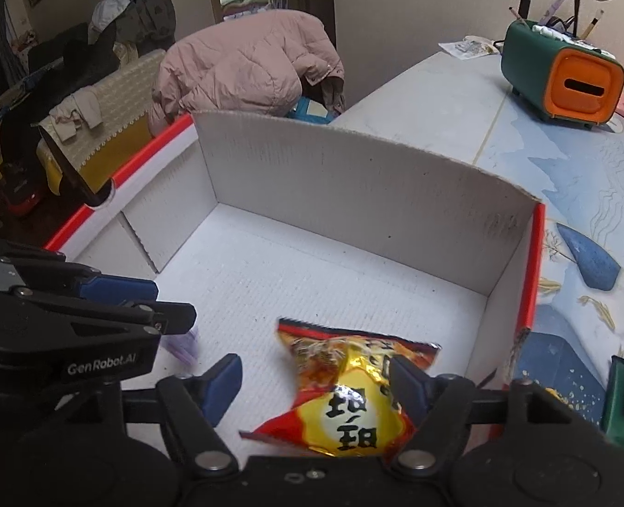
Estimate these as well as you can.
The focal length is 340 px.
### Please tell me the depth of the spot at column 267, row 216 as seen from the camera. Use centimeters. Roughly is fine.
Roughly 32 centimeters from the viewpoint.

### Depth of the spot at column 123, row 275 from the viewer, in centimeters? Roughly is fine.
25 centimeters or so.

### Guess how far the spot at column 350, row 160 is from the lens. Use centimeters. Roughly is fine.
Around 23 centimeters.

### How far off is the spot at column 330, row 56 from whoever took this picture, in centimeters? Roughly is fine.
I'd estimate 89 centimeters.

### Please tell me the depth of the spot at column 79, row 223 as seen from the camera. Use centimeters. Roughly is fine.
Close to 20 centimeters.

